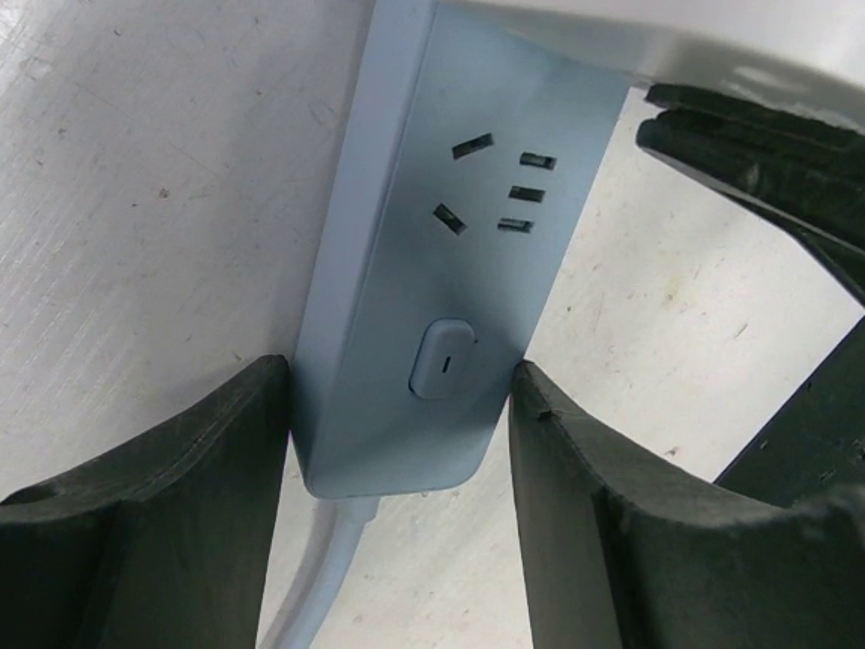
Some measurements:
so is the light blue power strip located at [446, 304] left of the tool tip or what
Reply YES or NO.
NO
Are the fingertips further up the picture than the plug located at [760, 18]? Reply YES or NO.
NO
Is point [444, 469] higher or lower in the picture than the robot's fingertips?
lower
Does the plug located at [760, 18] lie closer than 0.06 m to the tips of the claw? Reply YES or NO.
NO
